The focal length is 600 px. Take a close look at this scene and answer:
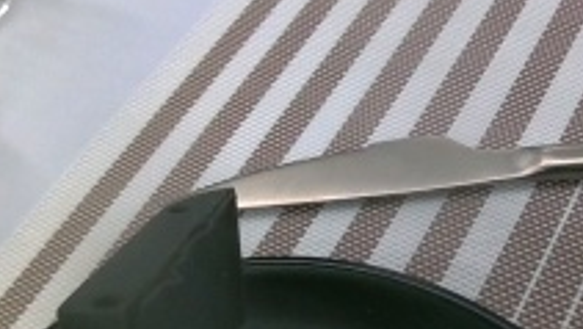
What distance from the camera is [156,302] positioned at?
74 mm

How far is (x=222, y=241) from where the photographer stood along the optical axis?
0.092 meters

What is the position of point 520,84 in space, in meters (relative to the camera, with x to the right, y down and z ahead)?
(0.077, -0.027, 0.194)

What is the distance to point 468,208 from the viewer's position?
0.177 metres

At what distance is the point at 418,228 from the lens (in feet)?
0.589

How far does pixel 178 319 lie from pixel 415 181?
12.1 cm

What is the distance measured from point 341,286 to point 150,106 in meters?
0.120

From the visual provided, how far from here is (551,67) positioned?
0.636 ft

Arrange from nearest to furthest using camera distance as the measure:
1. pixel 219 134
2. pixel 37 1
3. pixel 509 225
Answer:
pixel 509 225 < pixel 219 134 < pixel 37 1

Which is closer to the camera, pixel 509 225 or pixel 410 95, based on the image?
pixel 509 225

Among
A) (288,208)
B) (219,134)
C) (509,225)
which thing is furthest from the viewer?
(219,134)

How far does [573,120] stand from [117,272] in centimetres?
15.5

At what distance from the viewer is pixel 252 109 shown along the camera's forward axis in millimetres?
223

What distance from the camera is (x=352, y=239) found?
184mm

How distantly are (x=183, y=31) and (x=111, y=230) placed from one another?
0.087 meters

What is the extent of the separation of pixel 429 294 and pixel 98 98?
0.161 meters

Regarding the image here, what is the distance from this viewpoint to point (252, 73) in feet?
0.760

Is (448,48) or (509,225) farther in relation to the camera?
(448,48)

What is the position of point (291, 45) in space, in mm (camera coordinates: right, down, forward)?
(1, -45, 233)

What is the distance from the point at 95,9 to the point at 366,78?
0.130m

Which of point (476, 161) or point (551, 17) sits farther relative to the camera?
point (551, 17)

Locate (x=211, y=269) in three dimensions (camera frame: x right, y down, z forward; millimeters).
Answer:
(-11, 15, 88)

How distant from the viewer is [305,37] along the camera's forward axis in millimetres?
234
